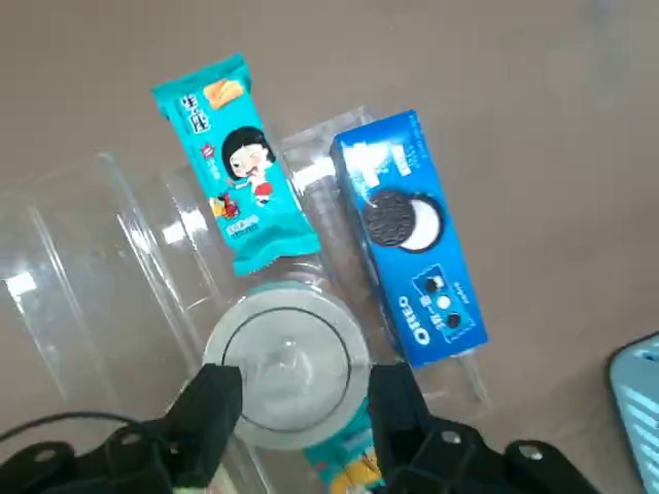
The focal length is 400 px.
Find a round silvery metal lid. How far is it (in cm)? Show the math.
Pixel: (293, 340)
Edges: (258, 291), (324, 438)
Span in the image = sqrt((324 - 258)**2 + (438 - 291)**2) = 161 px
Physical span ~ 7.7 cm
Distance = focal length * physical span / span in the image = 400 * 7.7 / 161 = 19.1 cm
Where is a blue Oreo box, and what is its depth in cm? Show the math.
Pixel: (404, 226)
Edges: (369, 124), (446, 356)
Span in the image = sqrt((446 - 369)**2 + (356 - 124)**2) = 244 px
Physical span ~ 17.3 cm
Distance = focal length * physical span / span in the image = 400 * 17.3 / 244 = 28.4 cm
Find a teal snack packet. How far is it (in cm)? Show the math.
Pixel: (207, 105)
Edges: (197, 72), (274, 260)
Span in the image = sqrt((274 - 197)**2 + (260 - 72)**2) = 203 px
Physical span ~ 11.9 cm
Distance = focal length * physical span / span in the image = 400 * 11.9 / 203 = 23.4 cm
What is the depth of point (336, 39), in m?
0.354
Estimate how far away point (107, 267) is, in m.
0.347
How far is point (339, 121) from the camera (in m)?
0.356
